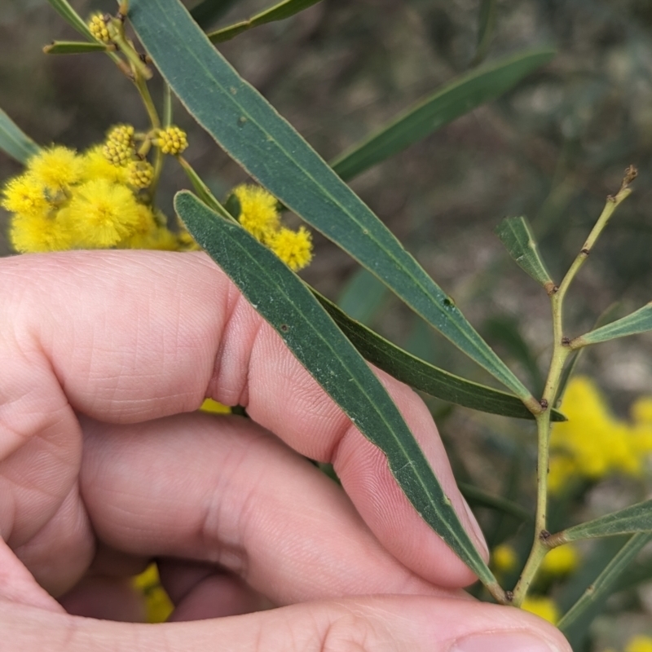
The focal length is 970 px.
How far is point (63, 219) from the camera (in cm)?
14.9
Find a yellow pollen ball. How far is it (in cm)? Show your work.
Pixel: (101, 214)
Edge pixels: (63, 223), (138, 205)
Span in pixels = √((138 - 63)² + (223 - 205)²) = 77 px
Real span ≈ 1.2 cm
Distance from the camera = focal length · real span / span in pixels = 970 · 1.2 / 77 = 15.1 cm
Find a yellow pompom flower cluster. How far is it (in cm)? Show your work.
Pixel: (271, 226)
Edge pixels: (236, 187), (307, 264)
Span in pixels = √((307 - 236)² + (264 - 187)²) = 105 px
Real span ≈ 1.6 cm
Distance from the camera = focal length · real span / span in pixels = 970 · 1.6 / 105 = 14.8 cm
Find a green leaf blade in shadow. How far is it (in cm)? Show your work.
Pixel: (328, 363)
Edge pixels: (184, 191), (494, 579)
Span in pixels = √((494 - 184)² + (579 - 191)²) = 497 px
Real span ≈ 6.6 cm
Distance from the camera = focal length · real span / span in pixels = 970 · 6.6 / 497 = 12.9 cm
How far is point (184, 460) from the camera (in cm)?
17.9
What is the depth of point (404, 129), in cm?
16.8
